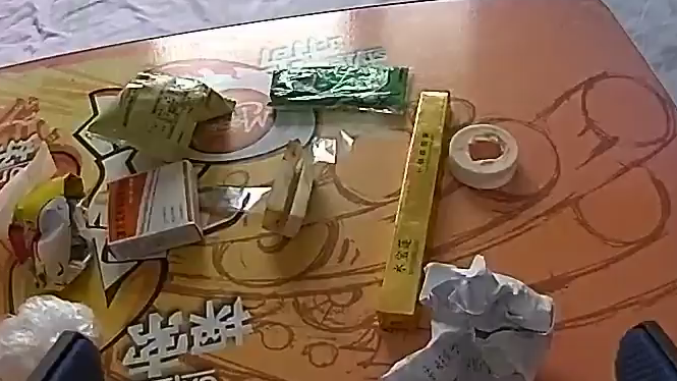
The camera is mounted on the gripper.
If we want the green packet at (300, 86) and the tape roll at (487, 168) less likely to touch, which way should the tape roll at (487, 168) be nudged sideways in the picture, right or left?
right
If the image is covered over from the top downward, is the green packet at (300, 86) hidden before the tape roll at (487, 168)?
yes
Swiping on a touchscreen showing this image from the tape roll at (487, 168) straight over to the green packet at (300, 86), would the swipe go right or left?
left
